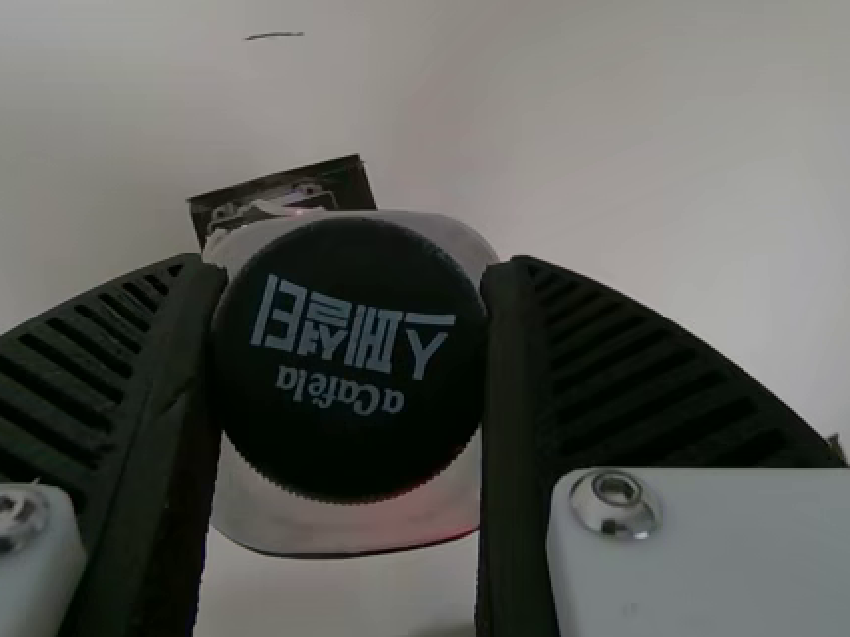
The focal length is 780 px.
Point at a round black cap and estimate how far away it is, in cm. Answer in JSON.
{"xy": [349, 325], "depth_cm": 10.8}
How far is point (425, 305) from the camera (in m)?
0.109
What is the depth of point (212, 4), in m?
0.314
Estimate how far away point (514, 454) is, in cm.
8.3
